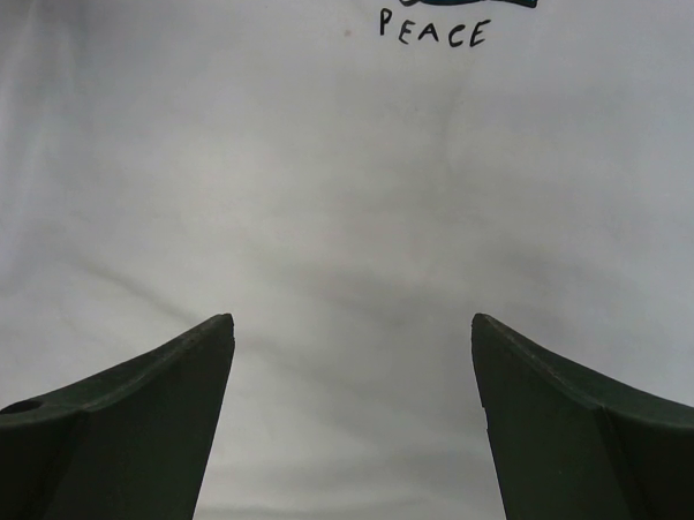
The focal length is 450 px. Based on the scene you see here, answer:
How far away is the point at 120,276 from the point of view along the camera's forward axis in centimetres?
27.4

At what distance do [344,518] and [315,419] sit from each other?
0.185 ft

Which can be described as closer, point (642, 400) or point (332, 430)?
point (642, 400)

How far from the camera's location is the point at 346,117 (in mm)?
204

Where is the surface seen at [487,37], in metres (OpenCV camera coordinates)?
(0.055, -0.088, 0.177)

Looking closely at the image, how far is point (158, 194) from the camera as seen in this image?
25.4cm

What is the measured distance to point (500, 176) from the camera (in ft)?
0.601

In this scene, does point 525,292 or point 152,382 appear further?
point 525,292

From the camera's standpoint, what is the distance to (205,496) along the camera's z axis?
0.275m

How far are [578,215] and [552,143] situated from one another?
29 mm

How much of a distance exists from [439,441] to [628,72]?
17.1 cm

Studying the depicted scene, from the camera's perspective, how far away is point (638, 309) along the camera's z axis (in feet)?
0.563

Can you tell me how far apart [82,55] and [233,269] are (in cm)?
15.5

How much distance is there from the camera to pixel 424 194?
196 mm

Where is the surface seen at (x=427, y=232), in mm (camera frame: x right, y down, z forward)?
(35, -12, 198)

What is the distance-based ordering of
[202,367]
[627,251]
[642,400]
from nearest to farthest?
1. [642,400]
2. [202,367]
3. [627,251]

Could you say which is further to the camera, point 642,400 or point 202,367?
point 202,367

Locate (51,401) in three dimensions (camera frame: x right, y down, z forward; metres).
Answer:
(-0.051, 0.024, 0.078)

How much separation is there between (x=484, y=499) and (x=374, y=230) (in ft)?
0.445

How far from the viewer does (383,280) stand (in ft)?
0.686

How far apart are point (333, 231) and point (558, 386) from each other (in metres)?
0.143

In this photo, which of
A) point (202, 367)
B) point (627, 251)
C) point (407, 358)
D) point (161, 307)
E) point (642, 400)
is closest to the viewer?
point (642, 400)

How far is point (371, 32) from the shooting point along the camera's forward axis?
19.5cm
